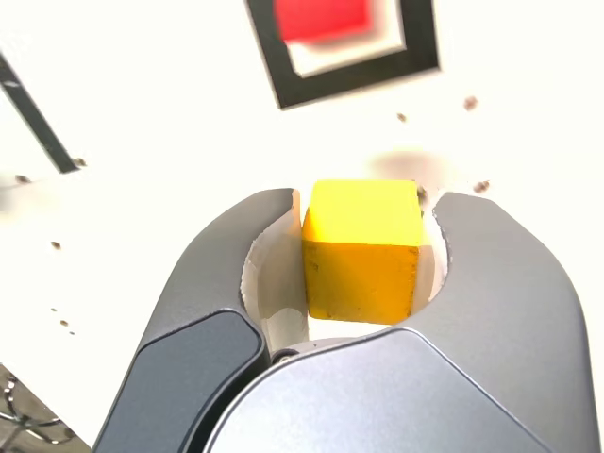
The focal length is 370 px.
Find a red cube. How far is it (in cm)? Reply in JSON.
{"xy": [305, 21], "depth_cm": 16.7}
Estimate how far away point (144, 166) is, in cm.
27.4
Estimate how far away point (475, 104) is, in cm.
21.1
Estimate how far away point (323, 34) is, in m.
0.170
